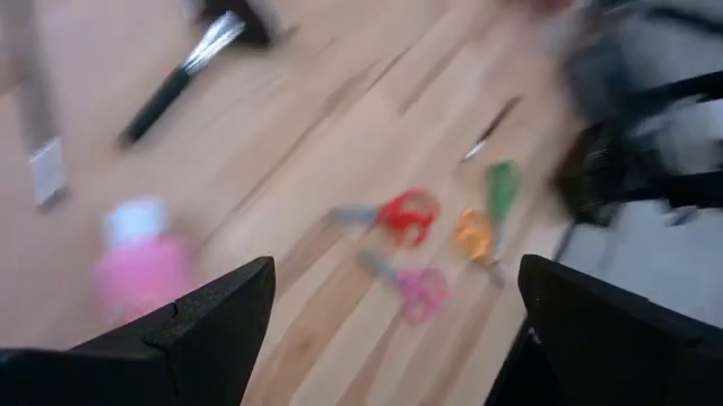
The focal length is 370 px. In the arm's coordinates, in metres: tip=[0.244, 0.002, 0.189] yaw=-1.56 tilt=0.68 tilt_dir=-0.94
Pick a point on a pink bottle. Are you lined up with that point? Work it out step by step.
Pink bottle: at (144, 264)
Spot straight below the gripper: (230, 237)
Gap right in the image: about -0.059 m
Gap up in the image: about -0.012 m
Image right, in the arm's axes = (cos(yaw), sin(yaw)) = (cos(-1.56), sin(-1.56)) = (0.011, -1.000)
Image up, in the arm's axes = (-sin(yaw), cos(yaw)) = (1.000, 0.011)
Move = gap right * image right + gap up * image up = -0.059 * (0.011, -1.000) + (-0.012) * (1.000, 0.011) = (-0.013, 0.059) m
New position = tip + move = (0.244, 0.002) + (-0.013, 0.059) = (0.231, 0.061) m
Distance to move = sqrt((-0.013)^2 + 0.059^2) = 0.060 m
Lined up (within 0.02 m)? 0.060 >= 0.02, so no
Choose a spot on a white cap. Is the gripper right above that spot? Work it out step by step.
White cap: at (137, 221)
Spot straight below the gripper: (230, 237)
Gap right in the image: about -0.063 m
Gap up in the image: about 0.013 m
Image right, in the arm's axes = (cos(yaw), sin(yaw)) = (cos(-1.56), sin(-1.56)) = (0.011, -1.000)
Image up, in the arm's axes = (-sin(yaw), cos(yaw)) = (1.000, 0.011)
Move = gap right * image right + gap up * image up = -0.063 * (0.011, -1.000) + 0.013 * (1.000, 0.011) = (0.012, 0.063) m
New position = tip + move = (0.244, 0.002) + (0.012, 0.063) = (0.256, 0.065) m
Distance to move = sqrt(0.012^2 + 0.063^2) = 0.064 m
Lined up (within 0.02 m)? 0.064 >= 0.02, so no
